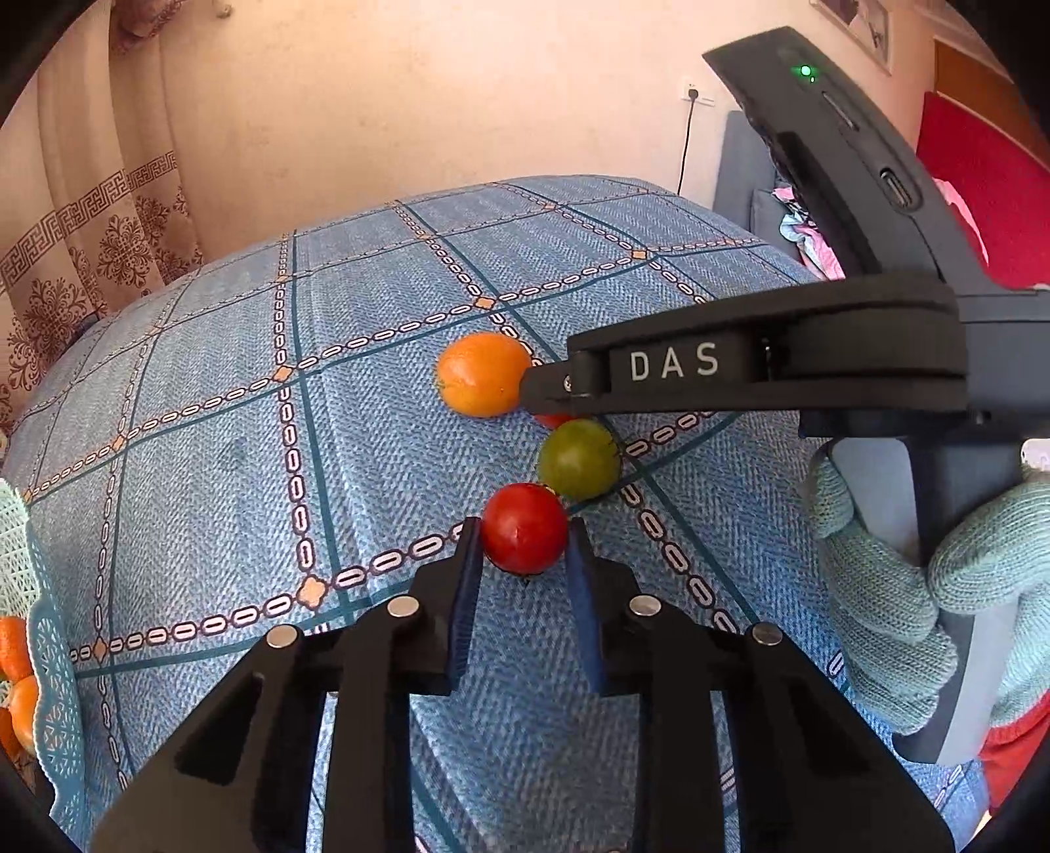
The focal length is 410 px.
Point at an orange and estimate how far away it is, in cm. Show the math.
Pixel: (484, 374)
Opposite edges: (466, 415), (496, 332)
Apparent span = √((496 - 466)² + (415 - 332)²) = 88 px
Actual span ≈ 3.8 cm
Depth = focal length × actual span / apparent span = 410 × 3.8 / 88 = 17.7 cm
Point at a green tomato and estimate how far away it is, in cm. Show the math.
Pixel: (579, 460)
Opposite edges: (548, 437), (615, 484)
Apparent span = √((615 - 548)² + (484 - 437)²) = 82 px
Actual span ≈ 3.0 cm
Depth = focal length × actual span / apparent span = 410 × 3.0 / 82 = 15.0 cm
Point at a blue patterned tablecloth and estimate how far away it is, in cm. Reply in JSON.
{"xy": [217, 460], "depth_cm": 15.8}
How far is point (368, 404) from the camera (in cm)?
18.5
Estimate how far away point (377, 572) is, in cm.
13.1
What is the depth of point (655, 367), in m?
0.075
